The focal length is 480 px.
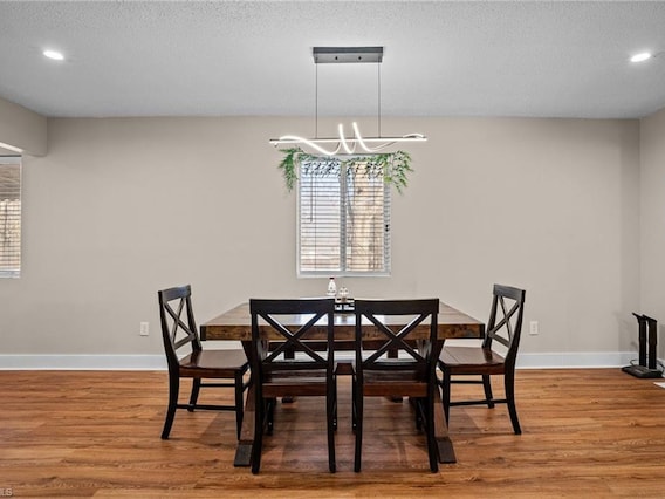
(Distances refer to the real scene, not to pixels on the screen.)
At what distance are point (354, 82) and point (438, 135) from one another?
1.31 metres

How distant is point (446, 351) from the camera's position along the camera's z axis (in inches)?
126

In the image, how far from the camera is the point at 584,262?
4.64 metres

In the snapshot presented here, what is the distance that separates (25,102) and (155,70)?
1.60 meters

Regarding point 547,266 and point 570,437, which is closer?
point 570,437

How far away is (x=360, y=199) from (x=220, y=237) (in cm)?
140

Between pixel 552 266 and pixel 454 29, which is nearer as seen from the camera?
pixel 454 29

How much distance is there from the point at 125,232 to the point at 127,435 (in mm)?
2265

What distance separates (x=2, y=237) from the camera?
15.5 feet

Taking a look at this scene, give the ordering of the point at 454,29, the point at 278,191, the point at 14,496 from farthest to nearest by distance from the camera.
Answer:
the point at 278,191, the point at 454,29, the point at 14,496

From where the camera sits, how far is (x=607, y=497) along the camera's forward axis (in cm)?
222

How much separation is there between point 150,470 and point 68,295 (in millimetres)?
2786

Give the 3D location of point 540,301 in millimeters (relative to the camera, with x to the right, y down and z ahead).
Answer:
(2021, 506, 4636)

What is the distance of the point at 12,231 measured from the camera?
186 inches

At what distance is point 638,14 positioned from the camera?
102 inches

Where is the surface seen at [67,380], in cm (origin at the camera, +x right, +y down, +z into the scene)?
(-234, 115, 425)

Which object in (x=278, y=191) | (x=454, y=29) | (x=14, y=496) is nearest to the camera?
(x=14, y=496)

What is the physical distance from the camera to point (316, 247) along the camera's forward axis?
467cm

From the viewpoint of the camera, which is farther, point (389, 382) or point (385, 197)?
point (385, 197)

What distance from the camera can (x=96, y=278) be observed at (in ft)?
15.3

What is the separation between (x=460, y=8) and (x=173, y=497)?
283 centimetres

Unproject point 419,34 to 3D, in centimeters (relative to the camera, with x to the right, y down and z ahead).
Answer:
(52, -128, 285)

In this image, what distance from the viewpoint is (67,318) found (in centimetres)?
466
